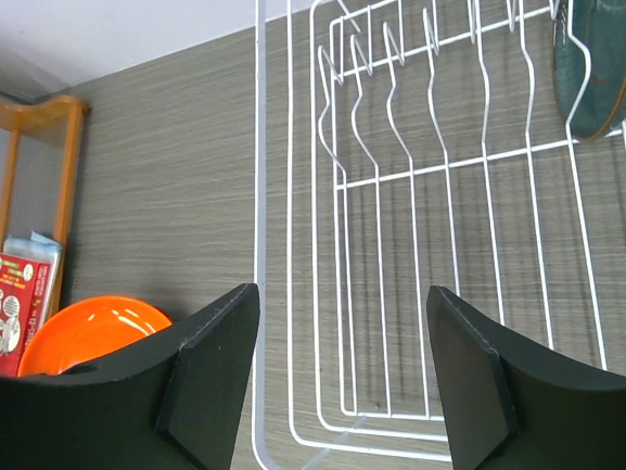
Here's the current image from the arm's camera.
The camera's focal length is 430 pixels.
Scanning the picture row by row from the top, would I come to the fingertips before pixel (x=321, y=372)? Yes.
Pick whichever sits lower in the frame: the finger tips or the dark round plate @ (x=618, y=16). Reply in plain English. In the frame, the finger tips appear lower than the dark round plate @ (x=618, y=16).
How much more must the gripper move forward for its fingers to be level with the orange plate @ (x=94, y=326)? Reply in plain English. Looks like 13.9cm.
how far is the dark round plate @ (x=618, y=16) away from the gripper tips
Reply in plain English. That's about 22.0cm.
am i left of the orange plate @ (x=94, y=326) No
